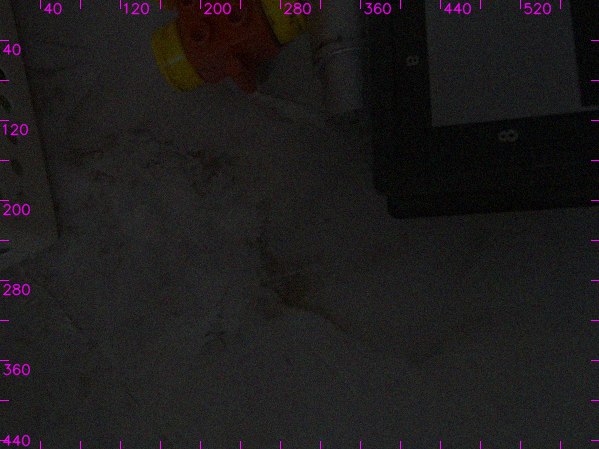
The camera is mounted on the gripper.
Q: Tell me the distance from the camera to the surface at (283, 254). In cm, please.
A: Roughly 21.4cm.
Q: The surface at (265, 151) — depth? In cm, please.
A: Roughly 22.2cm.
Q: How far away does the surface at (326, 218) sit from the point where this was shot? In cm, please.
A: Roughly 21.1cm.
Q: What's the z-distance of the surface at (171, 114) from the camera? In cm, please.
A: Roughly 23.7cm.
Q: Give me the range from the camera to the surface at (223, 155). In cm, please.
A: Roughly 22.7cm.
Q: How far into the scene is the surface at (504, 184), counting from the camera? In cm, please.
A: Roughly 15.8cm.
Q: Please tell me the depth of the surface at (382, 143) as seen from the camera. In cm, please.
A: Roughly 16.7cm.
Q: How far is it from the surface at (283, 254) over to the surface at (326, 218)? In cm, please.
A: Roughly 2.2cm.
